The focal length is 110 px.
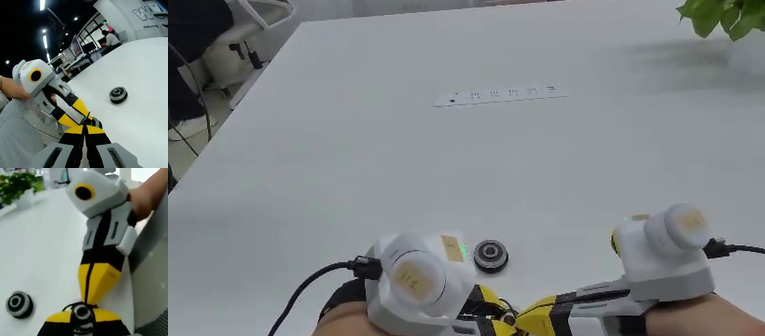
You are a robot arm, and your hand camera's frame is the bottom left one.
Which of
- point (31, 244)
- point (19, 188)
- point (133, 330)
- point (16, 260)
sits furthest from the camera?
point (19, 188)

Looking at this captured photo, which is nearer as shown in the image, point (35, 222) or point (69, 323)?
point (69, 323)

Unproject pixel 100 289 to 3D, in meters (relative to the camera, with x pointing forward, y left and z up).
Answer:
(0.110, -0.017, -0.039)

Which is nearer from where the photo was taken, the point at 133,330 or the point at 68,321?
the point at 68,321

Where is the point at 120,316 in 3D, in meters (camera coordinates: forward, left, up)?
(0.127, -0.050, -0.087)

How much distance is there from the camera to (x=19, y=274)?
0.635 feet

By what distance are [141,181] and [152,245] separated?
5.499 m

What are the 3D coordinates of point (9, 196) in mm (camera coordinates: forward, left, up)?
(549, 488, 382)

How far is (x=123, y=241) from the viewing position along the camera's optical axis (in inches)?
4.33

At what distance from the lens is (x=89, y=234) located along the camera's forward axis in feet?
0.532

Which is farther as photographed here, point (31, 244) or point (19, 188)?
point (19, 188)

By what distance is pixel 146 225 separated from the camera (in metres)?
0.200

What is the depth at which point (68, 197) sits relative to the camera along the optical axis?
73.7cm

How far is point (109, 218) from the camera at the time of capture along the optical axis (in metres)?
0.154

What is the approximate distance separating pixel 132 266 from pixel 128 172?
538.9 cm

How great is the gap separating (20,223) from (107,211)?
16.32 inches

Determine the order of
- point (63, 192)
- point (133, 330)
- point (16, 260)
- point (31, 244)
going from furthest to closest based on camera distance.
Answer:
point (63, 192) > point (31, 244) > point (16, 260) > point (133, 330)

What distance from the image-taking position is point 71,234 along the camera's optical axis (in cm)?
29.6

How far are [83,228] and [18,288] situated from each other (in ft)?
0.778

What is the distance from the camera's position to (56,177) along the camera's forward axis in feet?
12.319

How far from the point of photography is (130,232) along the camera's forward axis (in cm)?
11.1

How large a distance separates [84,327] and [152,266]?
16.9 centimetres

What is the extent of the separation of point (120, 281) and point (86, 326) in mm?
95
